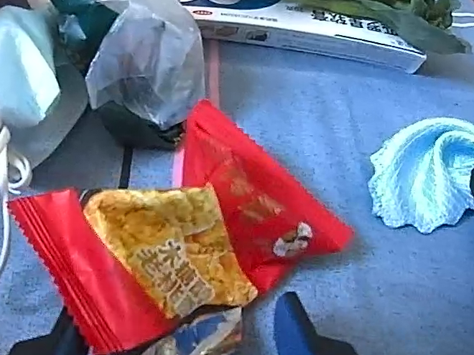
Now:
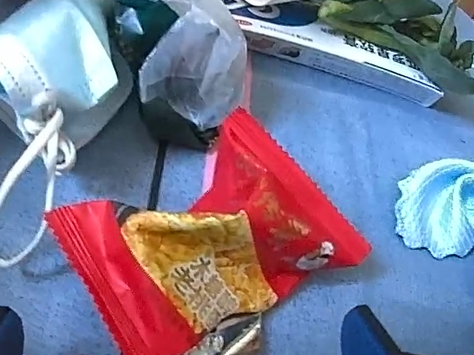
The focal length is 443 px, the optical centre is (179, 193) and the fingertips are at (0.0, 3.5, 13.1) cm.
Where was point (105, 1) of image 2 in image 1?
[50, 13]
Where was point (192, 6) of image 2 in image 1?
[130, 2]
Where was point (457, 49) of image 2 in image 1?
[434, 7]
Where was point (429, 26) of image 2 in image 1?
out of view
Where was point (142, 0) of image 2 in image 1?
[80, 5]
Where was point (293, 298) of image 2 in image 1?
[276, 293]
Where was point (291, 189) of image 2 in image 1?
[259, 168]
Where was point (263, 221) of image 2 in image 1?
[232, 197]
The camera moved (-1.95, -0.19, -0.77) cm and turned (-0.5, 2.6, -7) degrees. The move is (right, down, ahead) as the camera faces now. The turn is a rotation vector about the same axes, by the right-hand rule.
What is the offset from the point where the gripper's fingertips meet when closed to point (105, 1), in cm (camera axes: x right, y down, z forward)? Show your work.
In image 1: (50, 13)
Lens distortion: noticeable, but triangulation still works here
Without the rotation = (50, 13) rotated by (0.5, -2.6, 7) degrees = (51, -10)
Shift in x = 51 - 105 = -54 px
Pixels from centre = 51 - 179 = -128 px
Depth = (focal length * move right - pixels from centre * move ahead) / shift = (443 * (-1.95) - (-128) * (-0.77)) / (-54) = (-863.85 - 98.56) / (-54) = -962.41 / (-54) = 17.8 cm
Right of the camera ≈ -3.2 cm
Down from the camera ≈ -8.4 cm
Offset = (right, down, depth) - fingertips = (-3.2, -8.4, 17.8) - (0.0, 3.5, 13.1) = (-3.2, -11.9, 4.7) cm
Between the fingers? no
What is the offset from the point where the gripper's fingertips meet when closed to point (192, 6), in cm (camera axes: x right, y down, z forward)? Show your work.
In image 1: (130, 2)
Lens distortion: noticeable, but triangulation still works here
Without the rotation = (130, 2) rotated by (0.5, -2.6, 7) degrees = (134, -9)
Shift in x = 134 - 192 = -58 px
Pixels from centre = 134 - 179 = -45 px
Depth = (focal length * move right - pixels from centre * move ahead) / shift = (443 * (-1.95) - (-45) * (-0.77)) / (-58) = (-863.85 - 34.65) / (-58) = -898.5 / (-58) = 15.5 cm
Right of the camera ≈ 0.5 cm
Down from the camera ≈ -7.0 cm
Offset = (right, down, depth) - fingertips = (0.5, -7.0, 15.5) - (0.0, 3.5, 13.1) = (0.5, -10.5, 2.4) cm
Between the fingers? no
